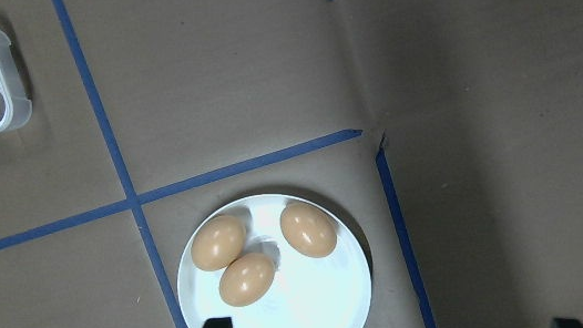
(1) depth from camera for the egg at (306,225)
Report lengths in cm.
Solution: It's roughly 45.4 cm from the lens.
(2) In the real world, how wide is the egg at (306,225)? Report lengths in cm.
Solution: 4.1 cm
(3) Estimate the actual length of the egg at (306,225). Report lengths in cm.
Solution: It measures roughly 5.7 cm.
